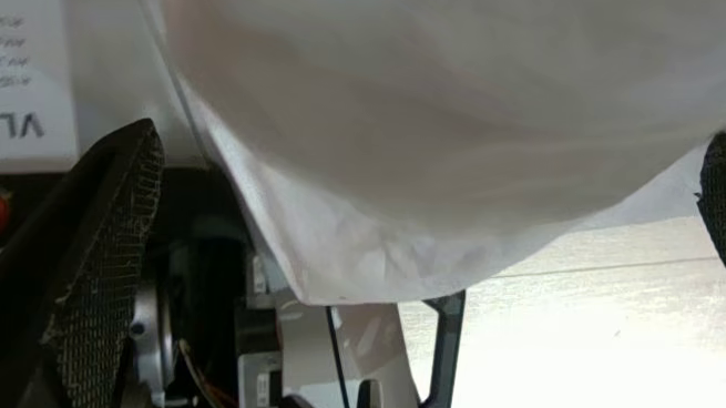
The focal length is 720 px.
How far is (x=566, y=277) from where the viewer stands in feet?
2.777

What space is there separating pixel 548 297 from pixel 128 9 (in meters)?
0.634

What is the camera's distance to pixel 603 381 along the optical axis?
954 mm

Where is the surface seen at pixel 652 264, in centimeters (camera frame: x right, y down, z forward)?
(34.9, 7.3, 85.6)

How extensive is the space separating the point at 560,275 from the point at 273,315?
15.76 inches

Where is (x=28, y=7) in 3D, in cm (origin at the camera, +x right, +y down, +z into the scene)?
(-16.8, -9.9, 35.9)

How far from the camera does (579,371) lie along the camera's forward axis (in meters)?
0.937

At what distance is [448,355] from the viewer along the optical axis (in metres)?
0.562

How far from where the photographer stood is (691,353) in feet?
3.118

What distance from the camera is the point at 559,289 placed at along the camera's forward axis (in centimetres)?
85.5

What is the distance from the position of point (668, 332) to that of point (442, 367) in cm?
49.0

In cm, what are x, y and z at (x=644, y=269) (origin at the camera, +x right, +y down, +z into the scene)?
(34.0, 8.0, 85.8)

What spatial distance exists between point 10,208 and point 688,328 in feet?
2.707

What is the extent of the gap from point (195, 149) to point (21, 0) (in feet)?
0.388

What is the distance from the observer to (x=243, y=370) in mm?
562

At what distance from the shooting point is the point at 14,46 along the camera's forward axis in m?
0.366

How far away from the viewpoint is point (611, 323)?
89.7 centimetres
